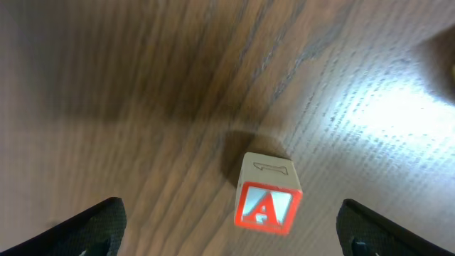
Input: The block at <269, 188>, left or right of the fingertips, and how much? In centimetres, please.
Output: 2.0 centimetres right to line up with the block at <269, 188>.
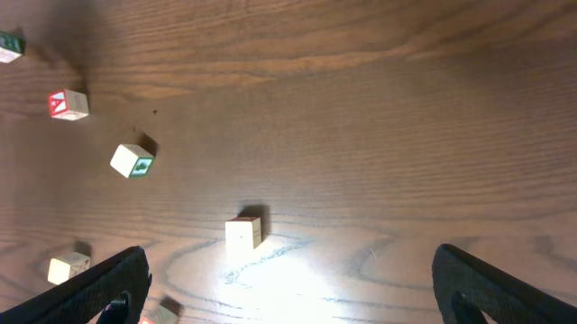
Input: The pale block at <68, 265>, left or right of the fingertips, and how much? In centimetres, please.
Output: 27.2 centimetres left to line up with the pale block at <68, 265>.
